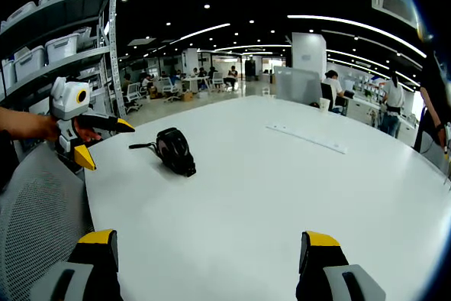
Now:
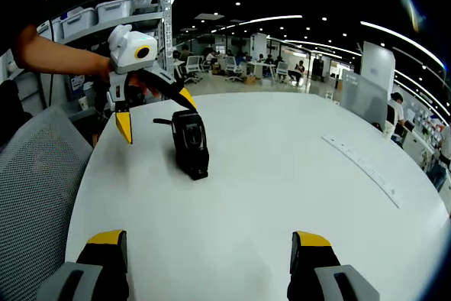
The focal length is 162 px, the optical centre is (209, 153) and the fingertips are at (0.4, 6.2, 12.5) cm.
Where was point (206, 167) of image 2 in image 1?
[194, 165]
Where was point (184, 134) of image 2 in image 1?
[174, 145]
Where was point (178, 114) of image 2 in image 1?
[164, 133]
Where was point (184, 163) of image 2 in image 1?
[176, 167]
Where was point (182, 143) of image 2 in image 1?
[172, 152]
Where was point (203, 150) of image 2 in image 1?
[187, 155]
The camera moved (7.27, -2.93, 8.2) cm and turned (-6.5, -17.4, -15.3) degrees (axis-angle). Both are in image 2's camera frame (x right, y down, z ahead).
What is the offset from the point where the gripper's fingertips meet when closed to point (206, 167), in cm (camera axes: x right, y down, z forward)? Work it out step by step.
Same point in image 1: (194, 165)
Lens distortion: small
Without the rotation = (194, 165) rotated by (6.5, 17.4, 15.3) degrees = (243, 149)
Disparity in x = 243 - 206 = 37 px
Pixels from centre = 243 - 209 = 34 px
Depth = (focal length * move right - pixels from centre * move ahead) / disparity = (162 * 7.27 - 34 * 8.2) / 37 = (1177.74 - 278.8) / 37 = 898.94 / 37 = 24.3 cm
Right of the camera = (x - centre x) * depth / focal length = (206 - 209) * 24.3 / 162 = -0.5 cm
Down from the camera = (y - centre y) * depth / focal length = (167 - 153) * 24.3 / 162 = 2.1 cm
Offset = (right, down, depth) - fingertips = (-0.5, 2.1, 24.3) - (0.4, 6.2, 12.5) = (-0.9, -4.1, 11.8) cm
Between the fingers? no
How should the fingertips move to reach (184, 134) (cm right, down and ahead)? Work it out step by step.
Same point in image 1: (174, 145)
Lens distortion: small
Without the rotation = (174, 145) rotated by (6.5, 17.4, 15.3) degrees = (229, 124)
Disparity in x = 229 - 184 = 45 px
Pixels from centre = 229 - 209 = 20 px
Depth = (focal length * move right - pixels from centre * move ahead) / disparity = (162 * 7.27 - 20 * 8.2) / 45 = (1177.74 - 164) / 45 = 1013.74 / 45 = 22.5 cm
Right of the camera = (x - centre x) * depth / focal length = (184 - 209) * 22.5 / 162 = -3.5 cm
Down from the camera = (y - centre y) * depth / focal length = (134 - 153) * 22.5 / 162 = -2.6 cm
Offset = (right, down, depth) - fingertips = (-3.5, -2.6, 22.5) - (0.4, 6.2, 12.5) = (-3.9, -8.8, 10.0) cm
Between the fingers? no
